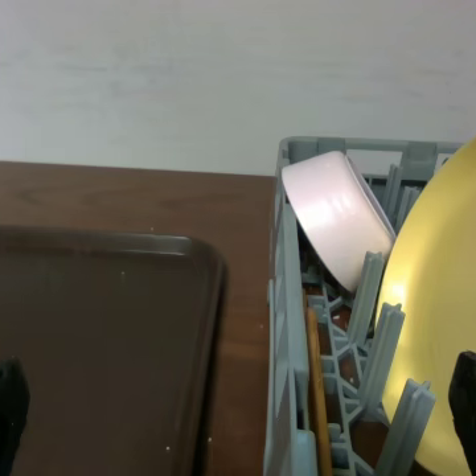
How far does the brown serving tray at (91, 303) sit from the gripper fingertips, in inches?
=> About 11.7 inches.
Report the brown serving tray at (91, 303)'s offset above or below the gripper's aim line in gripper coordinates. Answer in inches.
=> Down 5.2 inches.
